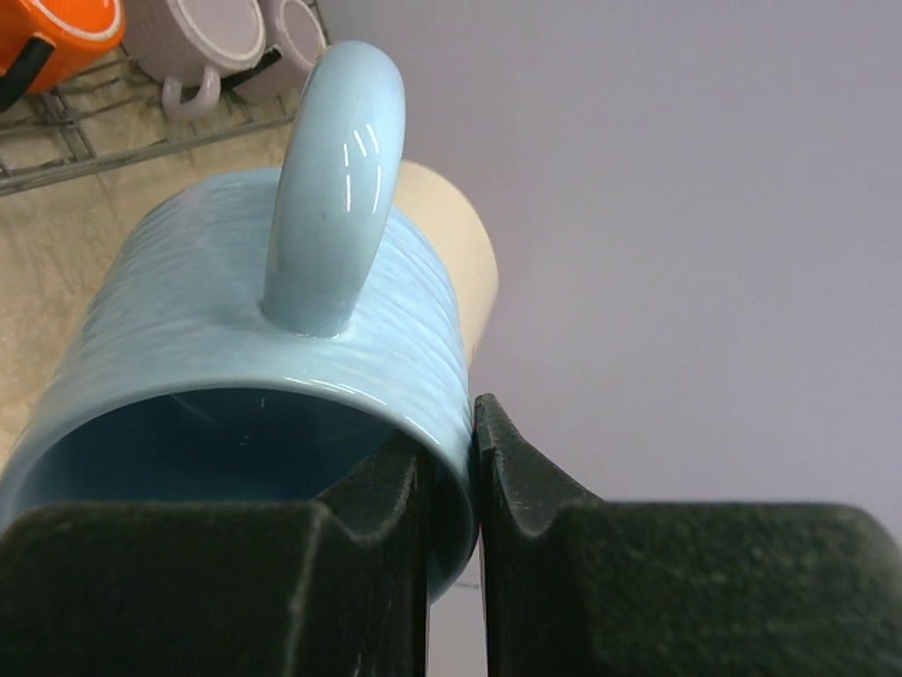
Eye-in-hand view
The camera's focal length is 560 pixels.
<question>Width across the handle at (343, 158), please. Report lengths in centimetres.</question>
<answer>approx. 1.7 centimetres</answer>
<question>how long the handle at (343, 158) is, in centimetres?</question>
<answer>approx. 5.2 centimetres</answer>
